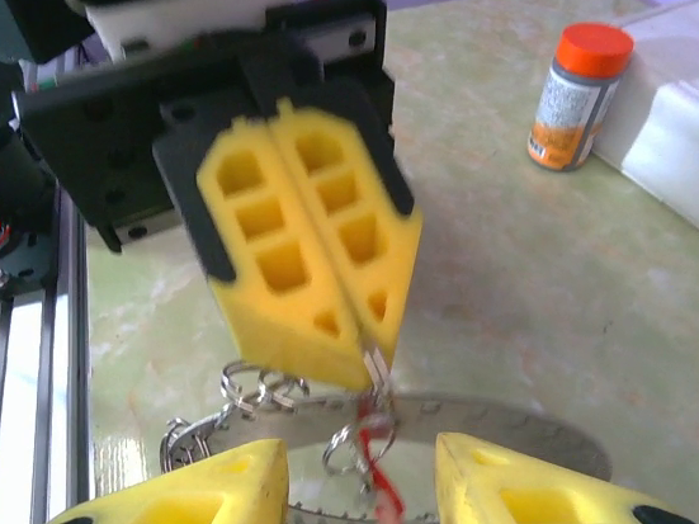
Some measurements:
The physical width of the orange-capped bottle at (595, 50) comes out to 5 centimeters.
